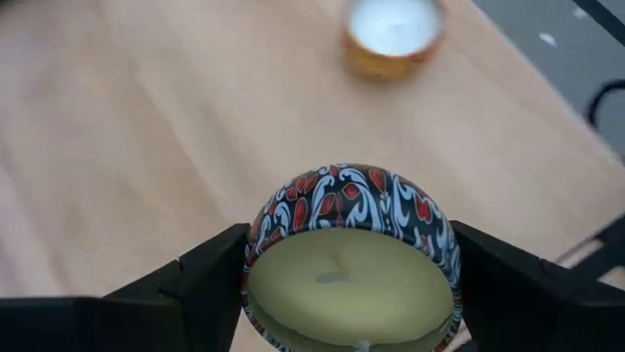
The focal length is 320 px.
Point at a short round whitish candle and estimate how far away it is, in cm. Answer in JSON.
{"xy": [350, 287], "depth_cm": 8.2}
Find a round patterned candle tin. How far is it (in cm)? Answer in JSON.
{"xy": [392, 27], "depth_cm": 19.0}
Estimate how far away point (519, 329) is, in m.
0.07
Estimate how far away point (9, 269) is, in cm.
27.7
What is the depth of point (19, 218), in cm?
28.5
